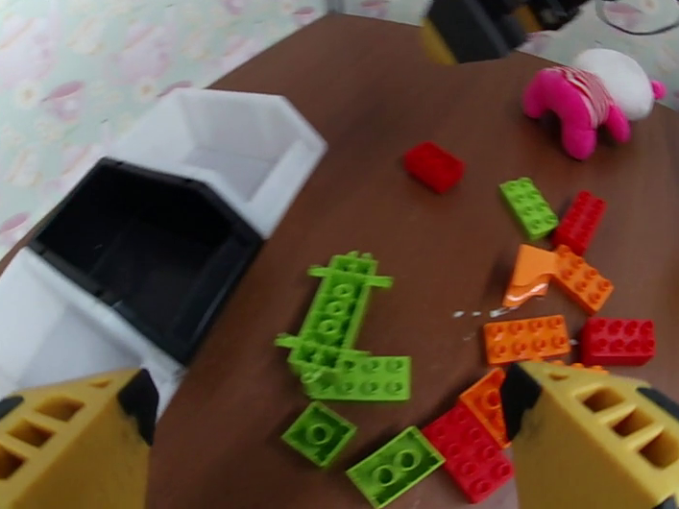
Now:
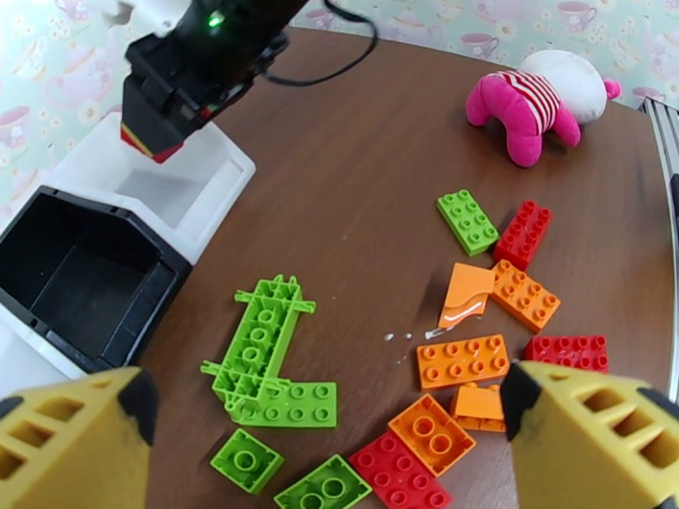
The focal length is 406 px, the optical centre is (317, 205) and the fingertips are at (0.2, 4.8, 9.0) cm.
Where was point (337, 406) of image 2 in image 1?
[410, 380]
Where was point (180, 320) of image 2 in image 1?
[250, 294]
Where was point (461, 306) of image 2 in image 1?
[526, 286]
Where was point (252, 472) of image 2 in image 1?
[324, 445]
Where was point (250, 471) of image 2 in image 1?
[322, 444]
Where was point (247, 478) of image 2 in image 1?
[318, 452]
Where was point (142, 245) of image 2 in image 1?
[213, 218]
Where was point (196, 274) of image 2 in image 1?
[269, 247]
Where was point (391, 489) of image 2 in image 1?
[462, 460]
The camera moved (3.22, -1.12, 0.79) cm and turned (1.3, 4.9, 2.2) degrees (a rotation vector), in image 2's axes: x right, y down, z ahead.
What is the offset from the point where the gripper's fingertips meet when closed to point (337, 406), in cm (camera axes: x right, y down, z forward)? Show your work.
Match in image 1: (410, 380)
Lens distortion: too large to triangulate
Estimated depth ≈ 24.1 cm
Right of the camera ≈ 1.3 cm
Down from the camera ≈ 13.2 cm
Offset = (right, down, depth) − fingertips = (1.3, 13.2, 24.1) − (0.2, 4.8, 9.0) = (1.1, 8.4, 15.1) cm
Between the fingers? no
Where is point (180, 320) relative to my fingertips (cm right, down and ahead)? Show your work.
Match in image 1: (250, 294)
Lens distortion: too large to triangulate
Estimated depth ≈ 30.1 cm
Right of the camera ≈ -11.1 cm
Down from the camera ≈ 9.2 cm
Offset = (right, down, depth) − fingertips = (-11.1, 9.2, 30.1) − (0.2, 4.8, 9.0) = (-11.3, 4.4, 21.1) cm
Between the fingers? no
